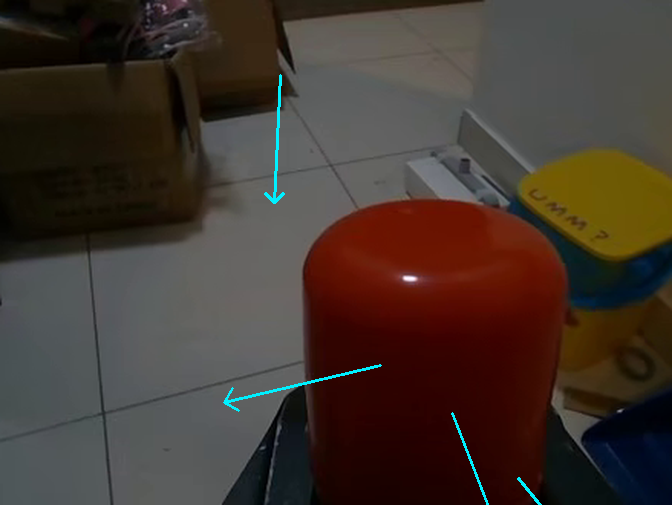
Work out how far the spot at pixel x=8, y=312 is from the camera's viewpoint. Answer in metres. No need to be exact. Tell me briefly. It's 1.08 metres away.
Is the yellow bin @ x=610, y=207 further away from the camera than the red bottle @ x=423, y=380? Yep.
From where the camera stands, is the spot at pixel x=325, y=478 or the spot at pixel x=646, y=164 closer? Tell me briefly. The spot at pixel x=325, y=478 is the nearer one.
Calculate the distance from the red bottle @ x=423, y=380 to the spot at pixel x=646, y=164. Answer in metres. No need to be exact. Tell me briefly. Just about 1.04 metres.
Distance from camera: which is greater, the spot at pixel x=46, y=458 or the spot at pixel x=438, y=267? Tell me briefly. The spot at pixel x=46, y=458 is deeper.
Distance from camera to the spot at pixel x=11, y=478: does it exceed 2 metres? Nope.
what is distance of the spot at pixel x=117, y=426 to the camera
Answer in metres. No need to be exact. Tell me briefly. About 0.92 metres.
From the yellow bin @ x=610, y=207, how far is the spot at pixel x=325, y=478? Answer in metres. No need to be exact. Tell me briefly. Roughly 0.91 metres in a straight line.
